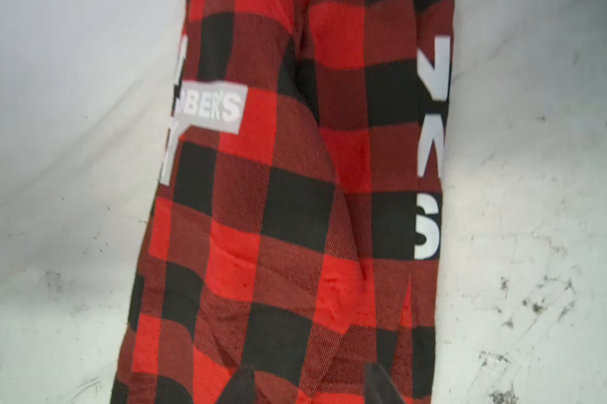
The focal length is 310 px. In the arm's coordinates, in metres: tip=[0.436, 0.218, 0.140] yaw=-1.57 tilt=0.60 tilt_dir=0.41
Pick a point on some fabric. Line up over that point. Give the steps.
Fabric: pixel (287, 281)
Where the gripper would land: (339, 313)
Gap right in the image ≈ -0.030 m
Gap up in the image ≈ 0.016 m
Image right, in the arm's axes = (cos(yaw), sin(yaw)) = (cos(-1.57), sin(-1.57)) = (0.001, -1.000)
Image up, in the arm's axes = (-sin(yaw), cos(yaw)) = (1.000, 0.001)
Move = gap right × image right + gap up × image up = -0.030 × (0.001, -1.000) + 0.016 × (1.000, 0.001) = (0.016, 0.030) m
Goal = tip + move = (0.436, 0.218) + (0.016, 0.030) = (0.452, 0.248) m
Length of the move = √(0.016² + 0.030²) = 0.034 m
Lined up already (within 0.02 m)? 0.034 ≥ 0.02, so no
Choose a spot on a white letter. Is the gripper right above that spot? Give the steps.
White letter: pixel (426, 226)
Where the gripper would land: (339, 313)
Gap right in the image ≈ 0.050 m
Gap up in the image ≈ 0.046 m
Image right, in the arm's axes = (cos(yaw), sin(yaw)) = (cos(-1.57), sin(-1.57)) = (0.001, -1.000)
Image up, in the arm's axes = (-sin(yaw), cos(yaw)) = (1.000, 0.001)
Move = gap right × image right + gap up × image up = 0.050 × (0.001, -1.000) + 0.046 × (1.000, 0.001) = (0.046, -0.050) m
Goal = tip + move = (0.436, 0.218) + (0.046, -0.050) = (0.482, 0.168) m
Length of the move = √(0.046² + (-0.050)²) = 0.068 m
Lined up (within 0.02 m)? 0.068 ≥ 0.02, so no
